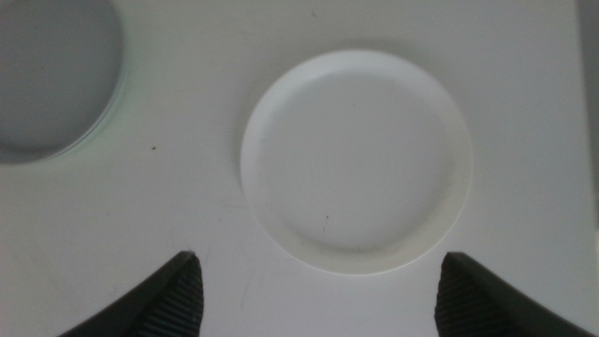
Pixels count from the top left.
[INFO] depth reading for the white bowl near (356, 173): 13.9 inches
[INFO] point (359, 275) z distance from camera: 13.2 inches
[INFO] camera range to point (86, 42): 15.9 inches
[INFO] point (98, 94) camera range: 15.4 inches
